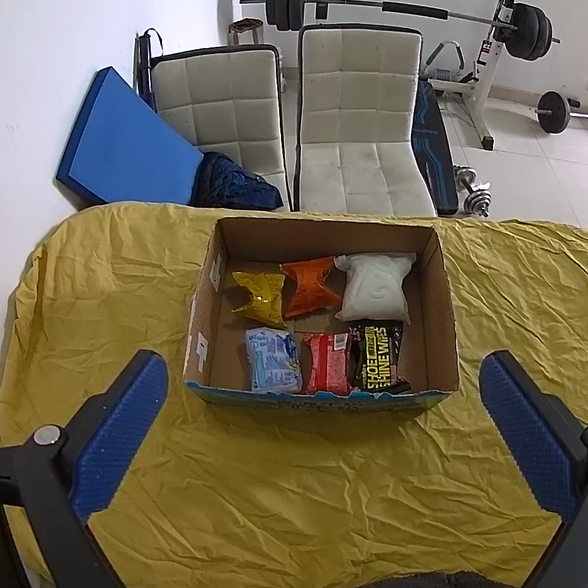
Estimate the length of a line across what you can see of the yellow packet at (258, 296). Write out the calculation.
True size ≈ 8.5 cm
Edge pixels: (258, 270), (259, 325)
Apparent size = √((259 − 258)² + (325 − 270)²) = 55 px
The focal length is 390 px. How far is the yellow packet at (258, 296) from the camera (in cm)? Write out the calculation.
Distance = focal length × true size ÷ apparent size = 390 × 8.5 ÷ 55 = 60.3 cm
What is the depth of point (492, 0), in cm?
180.2
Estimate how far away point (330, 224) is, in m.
0.568
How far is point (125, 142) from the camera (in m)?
0.783
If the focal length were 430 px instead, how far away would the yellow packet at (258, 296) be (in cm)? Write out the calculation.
Distance = focal length × true size ÷ apparent size = 430 × 8.5 ÷ 55 = 66.5 cm
